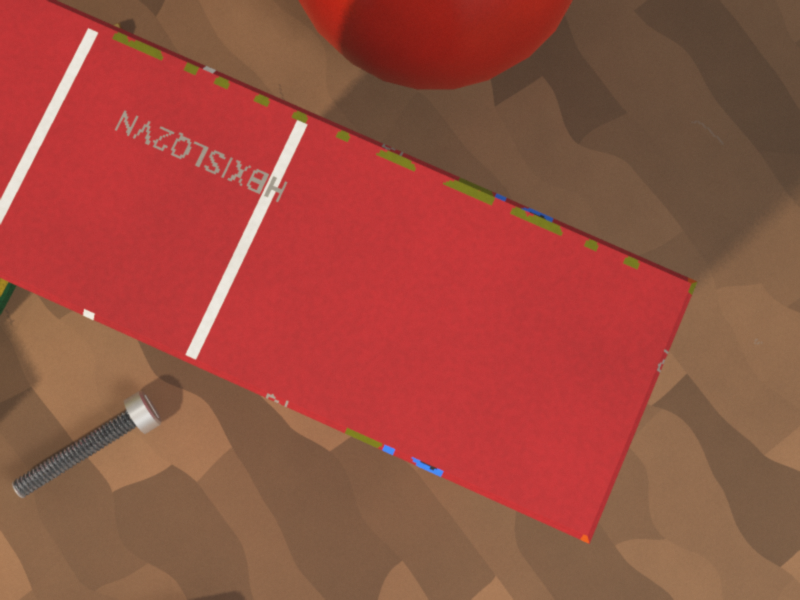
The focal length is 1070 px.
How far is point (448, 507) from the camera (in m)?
0.307
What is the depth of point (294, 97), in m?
0.323
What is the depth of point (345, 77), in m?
0.324
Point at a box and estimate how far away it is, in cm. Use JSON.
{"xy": [325, 267], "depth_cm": 14.0}
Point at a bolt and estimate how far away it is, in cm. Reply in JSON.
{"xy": [92, 443], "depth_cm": 29.9}
